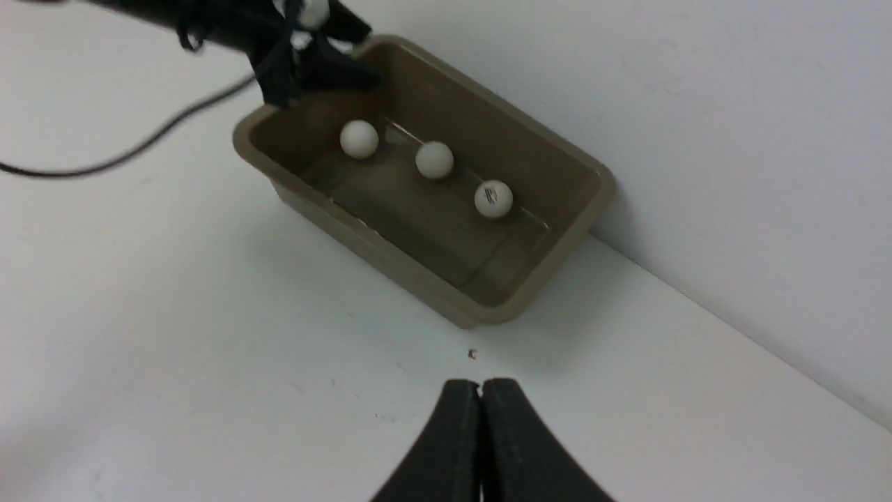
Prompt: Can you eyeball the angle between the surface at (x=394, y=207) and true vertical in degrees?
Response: About 89°

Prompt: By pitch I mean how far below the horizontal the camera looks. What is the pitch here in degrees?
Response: About 53°

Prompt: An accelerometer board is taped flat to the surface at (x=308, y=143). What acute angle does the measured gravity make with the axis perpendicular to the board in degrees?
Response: About 79°

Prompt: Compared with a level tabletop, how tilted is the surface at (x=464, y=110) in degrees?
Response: About 87°

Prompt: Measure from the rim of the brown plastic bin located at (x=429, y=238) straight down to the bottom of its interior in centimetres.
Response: About 9.4 cm

